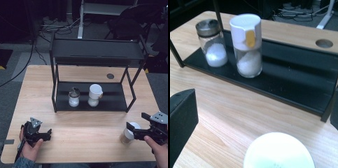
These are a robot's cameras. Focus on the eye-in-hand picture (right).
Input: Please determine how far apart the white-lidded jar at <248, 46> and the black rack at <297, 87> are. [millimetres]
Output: My estimate is 139 mm.
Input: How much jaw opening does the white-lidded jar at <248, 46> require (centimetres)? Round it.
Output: My estimate is 5 cm.
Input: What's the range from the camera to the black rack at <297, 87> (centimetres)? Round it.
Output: 33 cm, roughly.
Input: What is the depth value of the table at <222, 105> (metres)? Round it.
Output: It's 0.33 m away.
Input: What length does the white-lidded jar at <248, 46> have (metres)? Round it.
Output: Looks like 0.13 m.
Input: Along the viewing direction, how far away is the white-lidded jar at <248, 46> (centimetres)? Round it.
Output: About 28 cm from the camera.
